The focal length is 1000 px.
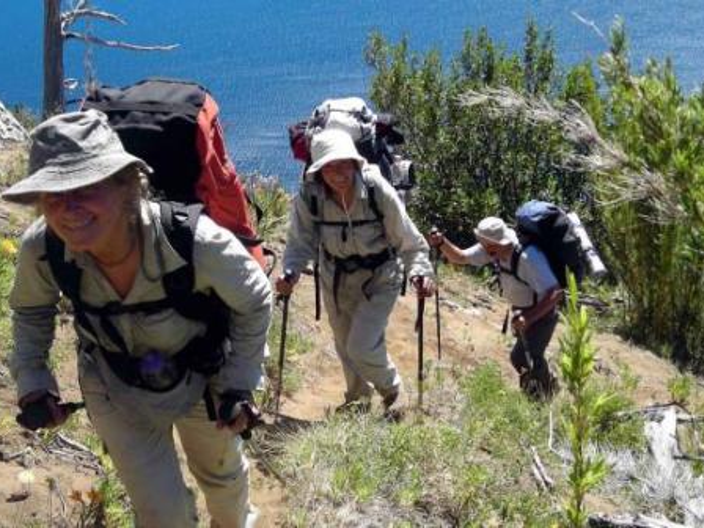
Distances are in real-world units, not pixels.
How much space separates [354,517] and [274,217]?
563 cm

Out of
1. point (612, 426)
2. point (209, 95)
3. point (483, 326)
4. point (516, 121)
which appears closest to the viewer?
point (209, 95)

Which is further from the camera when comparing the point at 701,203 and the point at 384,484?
the point at 384,484

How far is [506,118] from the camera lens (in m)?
14.5

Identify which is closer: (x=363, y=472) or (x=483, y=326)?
(x=363, y=472)

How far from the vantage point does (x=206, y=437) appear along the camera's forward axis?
12.0ft

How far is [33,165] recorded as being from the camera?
3.05 m

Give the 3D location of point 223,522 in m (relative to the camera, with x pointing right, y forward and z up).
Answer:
(-0.50, 3.90, -1.01)

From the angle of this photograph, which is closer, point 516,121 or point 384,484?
point 384,484

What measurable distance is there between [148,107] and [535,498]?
262 cm

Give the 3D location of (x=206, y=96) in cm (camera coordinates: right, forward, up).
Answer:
(-63, 430, 72)

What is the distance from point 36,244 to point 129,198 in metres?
0.39

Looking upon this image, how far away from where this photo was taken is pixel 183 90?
431cm

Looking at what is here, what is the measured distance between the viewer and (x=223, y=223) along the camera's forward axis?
4.17 meters

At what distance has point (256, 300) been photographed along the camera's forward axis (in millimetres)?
3287

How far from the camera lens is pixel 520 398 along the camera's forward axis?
653cm

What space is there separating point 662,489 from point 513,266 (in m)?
2.00

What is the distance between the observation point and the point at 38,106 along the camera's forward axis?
15.7 m

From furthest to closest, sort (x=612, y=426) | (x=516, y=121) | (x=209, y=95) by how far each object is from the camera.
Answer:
(x=516, y=121), (x=612, y=426), (x=209, y=95)

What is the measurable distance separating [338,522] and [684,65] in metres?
13.6

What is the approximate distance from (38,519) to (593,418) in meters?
3.00

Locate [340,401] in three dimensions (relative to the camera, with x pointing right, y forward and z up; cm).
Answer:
(-8, 696, -95)

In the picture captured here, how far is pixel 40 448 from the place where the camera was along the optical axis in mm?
4715
